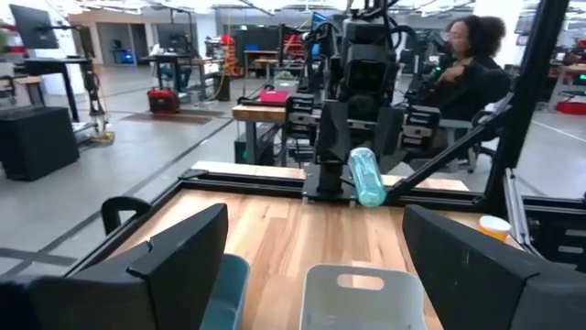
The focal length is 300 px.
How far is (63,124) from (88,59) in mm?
1253

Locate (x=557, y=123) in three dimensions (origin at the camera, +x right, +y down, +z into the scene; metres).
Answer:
(4.496, -0.755, 5.023)

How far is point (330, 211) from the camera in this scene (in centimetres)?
66.3

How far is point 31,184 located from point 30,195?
249mm

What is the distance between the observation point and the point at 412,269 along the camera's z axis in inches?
19.47

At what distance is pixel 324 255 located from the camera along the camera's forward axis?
1.717ft

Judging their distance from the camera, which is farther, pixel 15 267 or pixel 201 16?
pixel 201 16

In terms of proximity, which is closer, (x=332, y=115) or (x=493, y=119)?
(x=332, y=115)

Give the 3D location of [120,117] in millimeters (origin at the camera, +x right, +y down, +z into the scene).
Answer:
(-2924, -831, 4935)

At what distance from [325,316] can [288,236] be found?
19.9 cm

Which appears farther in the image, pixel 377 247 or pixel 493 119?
pixel 493 119

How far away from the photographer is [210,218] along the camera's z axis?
0.292ft

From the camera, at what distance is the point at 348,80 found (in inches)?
13.76

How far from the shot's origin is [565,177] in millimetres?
3065

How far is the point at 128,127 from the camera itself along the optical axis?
4.418 meters

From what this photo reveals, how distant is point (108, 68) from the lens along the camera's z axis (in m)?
5.405

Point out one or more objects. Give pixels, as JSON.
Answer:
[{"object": "seated person", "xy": [468, 68]}]

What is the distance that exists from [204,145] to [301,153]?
1520 millimetres
